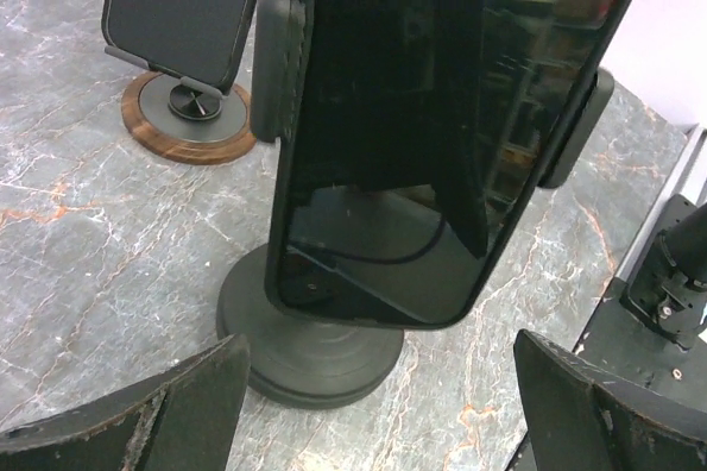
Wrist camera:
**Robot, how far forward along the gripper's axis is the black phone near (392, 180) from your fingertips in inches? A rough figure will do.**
1

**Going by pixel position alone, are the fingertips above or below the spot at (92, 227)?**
below

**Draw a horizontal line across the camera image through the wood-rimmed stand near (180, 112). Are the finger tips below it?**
yes

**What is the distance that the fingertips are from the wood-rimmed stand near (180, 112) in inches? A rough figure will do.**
10

